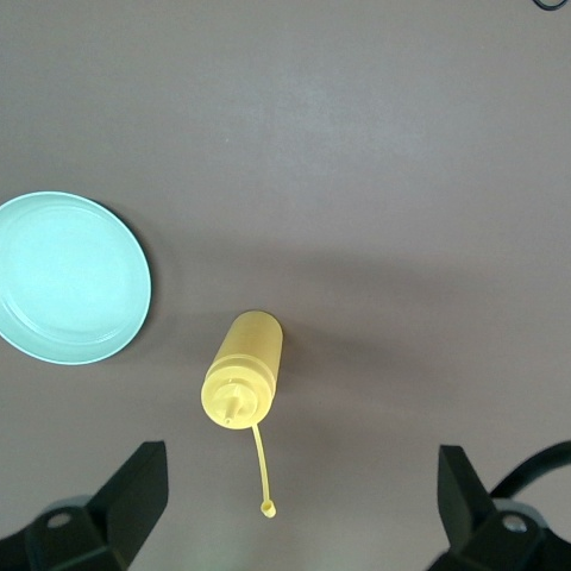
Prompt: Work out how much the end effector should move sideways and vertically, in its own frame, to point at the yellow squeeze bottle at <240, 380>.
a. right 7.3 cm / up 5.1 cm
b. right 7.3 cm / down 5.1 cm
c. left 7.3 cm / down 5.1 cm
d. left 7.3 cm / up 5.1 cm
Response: c

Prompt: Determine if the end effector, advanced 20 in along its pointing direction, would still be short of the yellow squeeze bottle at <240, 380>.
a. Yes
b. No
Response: b

